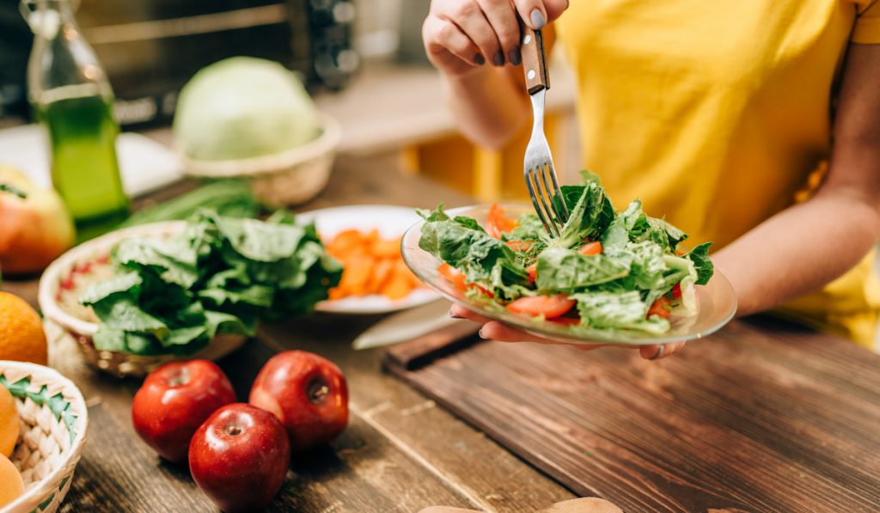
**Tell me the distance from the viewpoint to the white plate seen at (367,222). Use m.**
I'd say 1.06 metres.

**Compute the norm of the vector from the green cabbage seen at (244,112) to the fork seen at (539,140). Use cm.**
It comes to 55 centimetres.

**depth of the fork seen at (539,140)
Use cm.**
69 centimetres.

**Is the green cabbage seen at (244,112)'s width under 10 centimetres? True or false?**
false

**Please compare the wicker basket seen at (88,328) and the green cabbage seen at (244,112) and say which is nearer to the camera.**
Looks like the wicker basket.

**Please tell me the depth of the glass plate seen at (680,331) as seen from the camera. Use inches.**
About 23 inches.

